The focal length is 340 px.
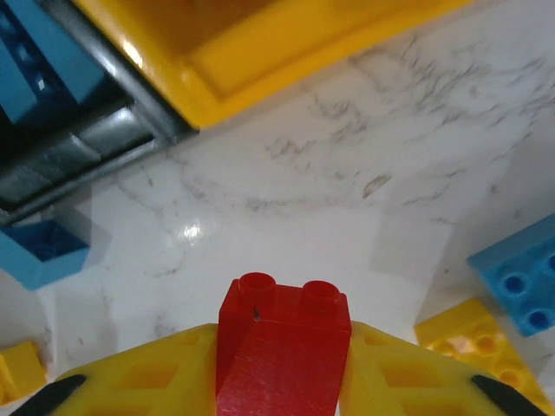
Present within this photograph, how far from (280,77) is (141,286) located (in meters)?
0.14

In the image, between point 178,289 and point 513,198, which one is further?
point 178,289

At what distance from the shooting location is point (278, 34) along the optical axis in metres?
0.12

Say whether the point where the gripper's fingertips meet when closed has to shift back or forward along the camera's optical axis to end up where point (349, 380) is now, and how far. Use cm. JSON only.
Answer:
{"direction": "back", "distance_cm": 1.8}

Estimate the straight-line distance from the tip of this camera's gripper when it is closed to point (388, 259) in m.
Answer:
0.09

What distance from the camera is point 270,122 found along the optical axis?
0.16 m

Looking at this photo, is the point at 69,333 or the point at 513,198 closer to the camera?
the point at 513,198

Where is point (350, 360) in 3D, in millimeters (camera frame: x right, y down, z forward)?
(16, 33, 75)

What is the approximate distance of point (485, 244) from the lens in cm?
14.8

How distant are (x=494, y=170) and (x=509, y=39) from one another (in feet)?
0.17

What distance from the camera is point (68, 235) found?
19.9cm

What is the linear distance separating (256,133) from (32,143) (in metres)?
0.11

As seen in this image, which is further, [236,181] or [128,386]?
[236,181]

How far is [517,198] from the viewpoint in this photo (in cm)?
14.2

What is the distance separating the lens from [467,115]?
0.14 m

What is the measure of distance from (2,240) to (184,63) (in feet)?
0.46

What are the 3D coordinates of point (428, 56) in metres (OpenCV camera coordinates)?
(0.064, -0.065, 0.142)

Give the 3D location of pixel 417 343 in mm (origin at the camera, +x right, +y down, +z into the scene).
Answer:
(67, 63, 161)

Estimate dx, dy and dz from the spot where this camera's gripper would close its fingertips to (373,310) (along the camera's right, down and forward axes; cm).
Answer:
(4.6, 1.2, 7.1)

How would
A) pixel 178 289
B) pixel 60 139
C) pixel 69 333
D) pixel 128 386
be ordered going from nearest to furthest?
1. pixel 128 386
2. pixel 60 139
3. pixel 178 289
4. pixel 69 333

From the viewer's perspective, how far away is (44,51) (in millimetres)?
147

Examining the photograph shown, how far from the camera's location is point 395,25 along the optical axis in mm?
116

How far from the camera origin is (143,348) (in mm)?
75

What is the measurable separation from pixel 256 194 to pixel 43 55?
0.387ft

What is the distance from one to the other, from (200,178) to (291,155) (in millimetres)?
49

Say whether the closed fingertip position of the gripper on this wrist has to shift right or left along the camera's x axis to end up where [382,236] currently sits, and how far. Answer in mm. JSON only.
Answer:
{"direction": "right", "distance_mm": 48}

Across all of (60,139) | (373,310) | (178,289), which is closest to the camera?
(60,139)
